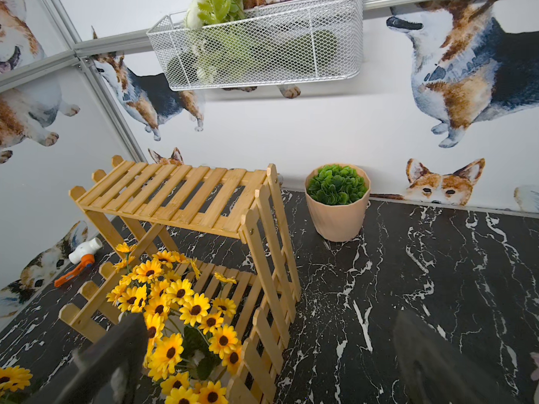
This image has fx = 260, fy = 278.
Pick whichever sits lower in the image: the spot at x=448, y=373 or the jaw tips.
the spot at x=448, y=373
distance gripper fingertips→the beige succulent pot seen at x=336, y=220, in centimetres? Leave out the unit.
44.5
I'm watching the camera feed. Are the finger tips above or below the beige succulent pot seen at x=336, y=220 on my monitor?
below
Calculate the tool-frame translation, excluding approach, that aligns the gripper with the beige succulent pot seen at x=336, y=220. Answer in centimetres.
right: 12.9, then down: 21.5
